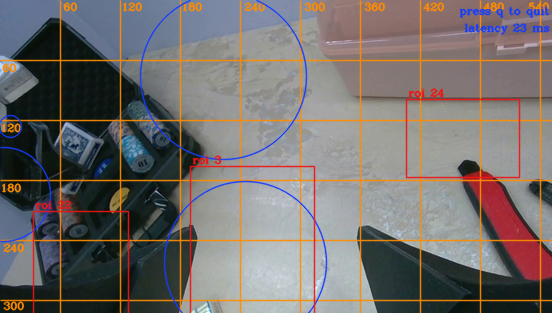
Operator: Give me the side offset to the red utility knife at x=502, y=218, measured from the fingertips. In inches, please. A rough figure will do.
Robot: About 9 in to the right, I think.
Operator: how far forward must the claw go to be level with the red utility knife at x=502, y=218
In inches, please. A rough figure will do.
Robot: 3 in forward.
